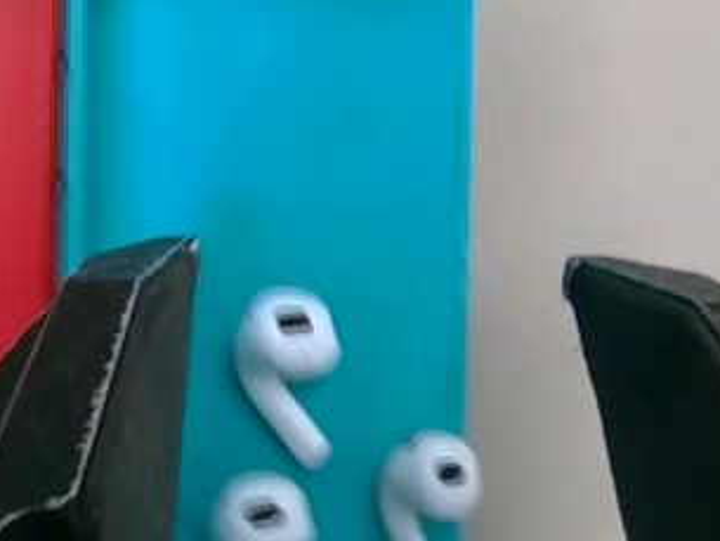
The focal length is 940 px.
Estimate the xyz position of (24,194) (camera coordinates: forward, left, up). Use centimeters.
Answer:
(14.1, 5.2, 1.2)

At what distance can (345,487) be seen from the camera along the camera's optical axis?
156mm

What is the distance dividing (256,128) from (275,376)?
40mm

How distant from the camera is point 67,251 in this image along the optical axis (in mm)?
132

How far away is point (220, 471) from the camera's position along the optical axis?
150 millimetres

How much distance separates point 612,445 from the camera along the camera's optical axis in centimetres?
9.6

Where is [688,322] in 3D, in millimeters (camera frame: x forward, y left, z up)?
(80, -28, -4)

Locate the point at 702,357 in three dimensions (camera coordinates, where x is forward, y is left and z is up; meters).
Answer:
(0.078, -0.028, -0.007)

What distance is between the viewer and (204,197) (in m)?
0.147

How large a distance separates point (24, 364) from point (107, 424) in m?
0.013

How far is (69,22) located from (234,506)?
3.11 inches

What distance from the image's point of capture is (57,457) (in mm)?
62

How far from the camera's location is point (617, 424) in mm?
94

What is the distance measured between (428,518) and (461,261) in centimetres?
4.3

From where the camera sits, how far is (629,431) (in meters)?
0.092

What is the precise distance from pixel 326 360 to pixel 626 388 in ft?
0.216

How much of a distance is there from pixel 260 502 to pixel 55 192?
2.31 inches

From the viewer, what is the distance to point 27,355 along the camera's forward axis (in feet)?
0.251
